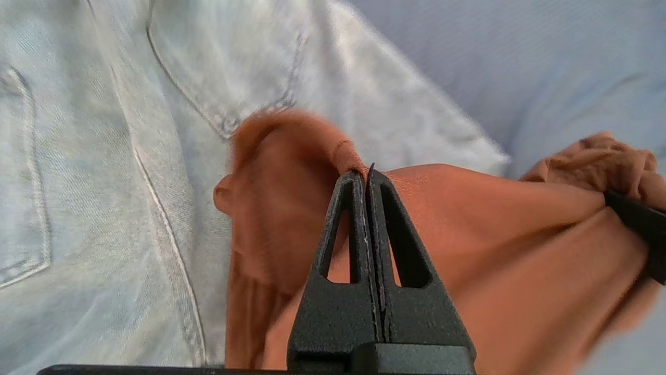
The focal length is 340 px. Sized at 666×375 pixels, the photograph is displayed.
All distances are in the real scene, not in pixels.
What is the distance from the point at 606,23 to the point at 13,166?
73.4 cm

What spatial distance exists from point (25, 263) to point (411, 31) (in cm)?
44.1

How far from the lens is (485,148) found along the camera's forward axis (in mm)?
387

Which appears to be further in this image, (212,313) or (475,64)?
(475,64)

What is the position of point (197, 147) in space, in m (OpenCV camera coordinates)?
(-0.104, -0.035, 0.257)

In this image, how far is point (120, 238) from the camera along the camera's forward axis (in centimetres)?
23.0

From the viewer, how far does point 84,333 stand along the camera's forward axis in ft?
0.721

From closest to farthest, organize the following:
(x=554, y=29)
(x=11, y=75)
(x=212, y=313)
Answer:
(x=11, y=75) → (x=212, y=313) → (x=554, y=29)

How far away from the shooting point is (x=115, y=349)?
223 mm

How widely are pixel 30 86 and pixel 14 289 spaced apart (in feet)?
0.415

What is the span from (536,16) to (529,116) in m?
0.161

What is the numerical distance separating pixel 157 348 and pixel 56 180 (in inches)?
5.10

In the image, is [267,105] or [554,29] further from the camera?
[554,29]

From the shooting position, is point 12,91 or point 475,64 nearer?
point 12,91

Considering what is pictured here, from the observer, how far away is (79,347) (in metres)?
0.218

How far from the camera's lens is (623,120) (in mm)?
499

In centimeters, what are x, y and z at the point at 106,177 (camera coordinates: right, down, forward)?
(-15.3, -1.1, 22.5)

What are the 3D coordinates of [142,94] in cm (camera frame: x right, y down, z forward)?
(-13.5, -7.0, 23.7)

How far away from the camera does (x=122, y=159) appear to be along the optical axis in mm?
229

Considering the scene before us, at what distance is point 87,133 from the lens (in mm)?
217

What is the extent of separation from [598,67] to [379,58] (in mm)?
379

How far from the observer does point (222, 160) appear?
0.267 metres

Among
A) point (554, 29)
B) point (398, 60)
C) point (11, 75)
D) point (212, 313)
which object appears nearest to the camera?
point (11, 75)
